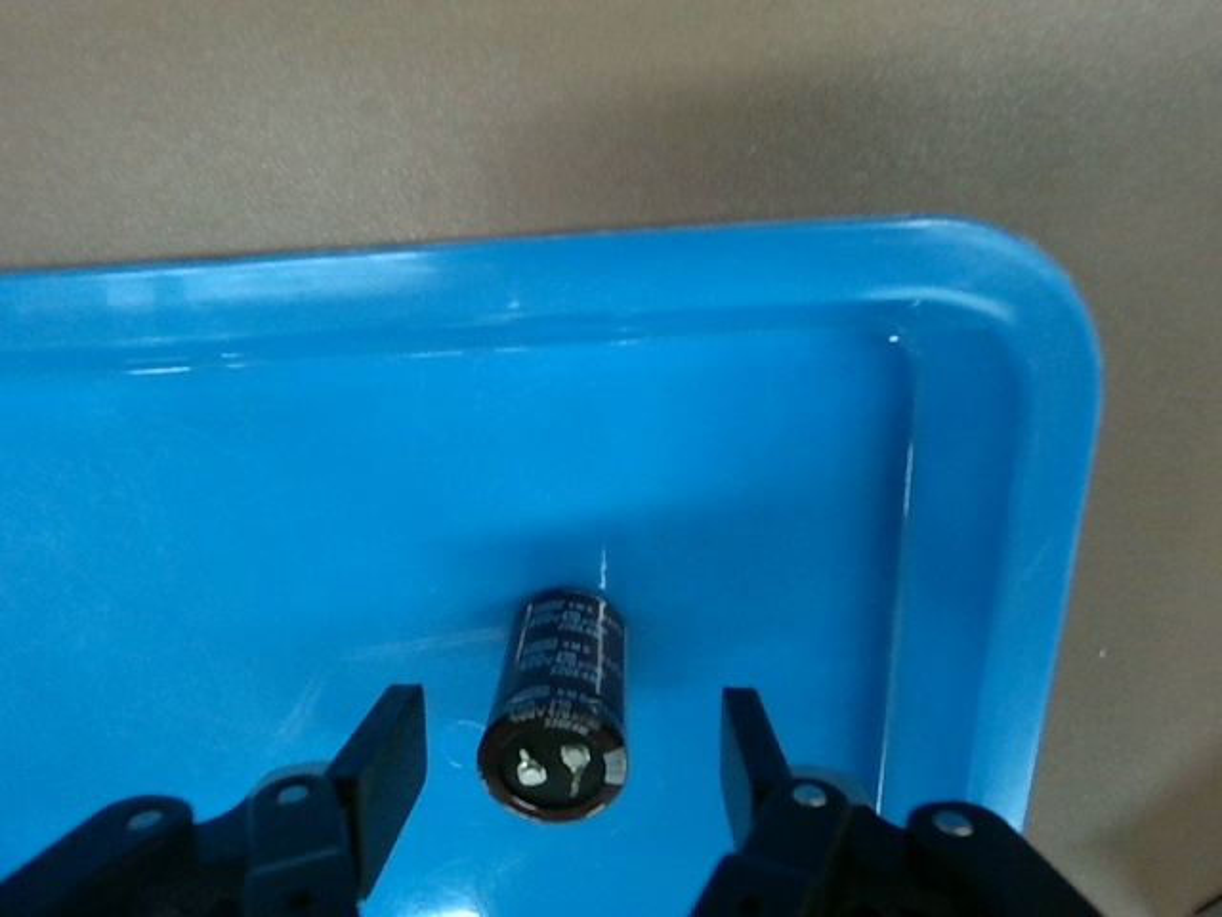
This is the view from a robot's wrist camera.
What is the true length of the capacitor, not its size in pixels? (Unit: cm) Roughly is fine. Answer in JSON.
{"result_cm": 5}
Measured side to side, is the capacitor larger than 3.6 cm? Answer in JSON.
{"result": false}
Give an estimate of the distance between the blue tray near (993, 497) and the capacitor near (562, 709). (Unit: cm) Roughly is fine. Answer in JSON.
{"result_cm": 10}
